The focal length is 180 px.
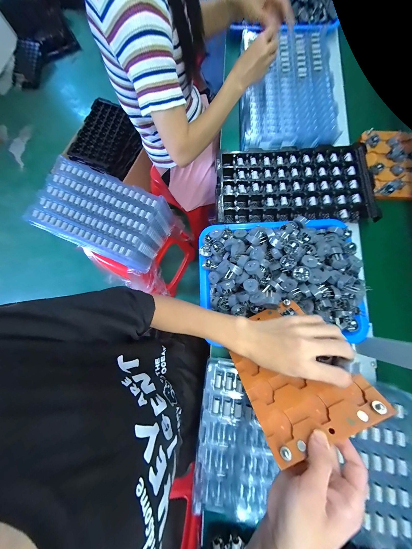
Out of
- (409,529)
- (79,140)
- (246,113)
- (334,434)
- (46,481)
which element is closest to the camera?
(46,481)

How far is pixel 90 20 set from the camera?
1.093 feet

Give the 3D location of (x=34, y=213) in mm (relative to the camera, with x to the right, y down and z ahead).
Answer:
(-545, -193, 579)

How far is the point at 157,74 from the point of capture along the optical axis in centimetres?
35.6

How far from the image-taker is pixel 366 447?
0.315 metres

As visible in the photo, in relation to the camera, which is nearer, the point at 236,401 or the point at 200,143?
the point at 236,401

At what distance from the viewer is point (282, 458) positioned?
8.22 inches

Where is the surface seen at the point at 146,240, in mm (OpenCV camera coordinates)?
(-187, -106, 575)

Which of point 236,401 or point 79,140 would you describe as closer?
point 236,401

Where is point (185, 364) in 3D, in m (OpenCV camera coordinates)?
(-0.052, 0.228, 0.462)

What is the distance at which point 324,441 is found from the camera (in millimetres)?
206

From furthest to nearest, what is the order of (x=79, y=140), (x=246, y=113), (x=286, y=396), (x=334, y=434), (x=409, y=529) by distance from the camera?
(x=79, y=140) → (x=246, y=113) → (x=409, y=529) → (x=286, y=396) → (x=334, y=434)

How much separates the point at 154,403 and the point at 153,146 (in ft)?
2.400

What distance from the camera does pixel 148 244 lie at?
0.601 meters

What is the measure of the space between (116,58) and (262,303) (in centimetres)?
56.0

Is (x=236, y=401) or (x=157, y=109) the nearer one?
(x=236, y=401)

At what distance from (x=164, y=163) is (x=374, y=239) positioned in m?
0.686

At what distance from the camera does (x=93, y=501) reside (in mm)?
141

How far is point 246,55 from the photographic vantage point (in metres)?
0.386

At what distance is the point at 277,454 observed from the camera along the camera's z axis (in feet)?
0.704

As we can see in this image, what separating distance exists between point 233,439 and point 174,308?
262 mm

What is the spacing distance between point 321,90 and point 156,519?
2.762ft

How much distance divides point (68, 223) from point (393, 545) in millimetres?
991
